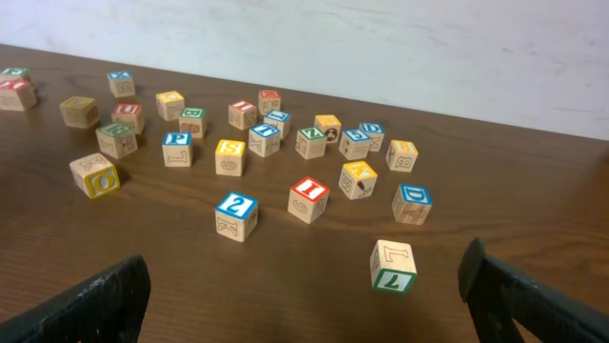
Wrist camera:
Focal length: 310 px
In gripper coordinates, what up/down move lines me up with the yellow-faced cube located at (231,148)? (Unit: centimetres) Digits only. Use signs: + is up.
-5.3
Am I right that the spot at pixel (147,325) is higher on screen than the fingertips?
no
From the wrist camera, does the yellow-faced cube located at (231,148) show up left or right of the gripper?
left
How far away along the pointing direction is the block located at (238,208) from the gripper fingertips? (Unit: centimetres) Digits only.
16.8
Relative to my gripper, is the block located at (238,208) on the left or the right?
left
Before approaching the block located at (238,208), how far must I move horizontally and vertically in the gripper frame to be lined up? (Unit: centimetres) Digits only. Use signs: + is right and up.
[-5.8, -7.6]
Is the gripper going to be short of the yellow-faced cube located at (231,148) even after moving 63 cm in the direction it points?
no
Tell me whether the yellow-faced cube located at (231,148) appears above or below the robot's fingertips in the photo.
above
